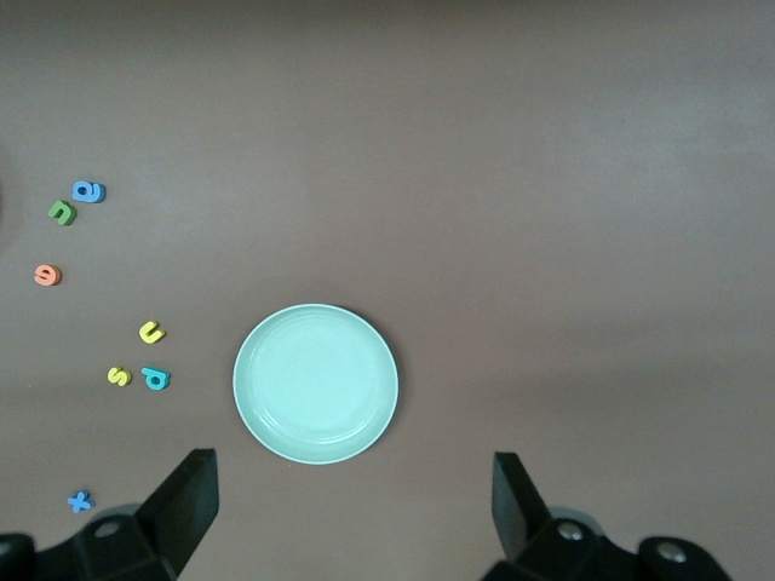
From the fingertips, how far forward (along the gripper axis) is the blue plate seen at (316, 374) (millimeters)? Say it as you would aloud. four hundred eight millimetres
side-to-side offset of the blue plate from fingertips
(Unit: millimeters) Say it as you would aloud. left: seventy-six millimetres
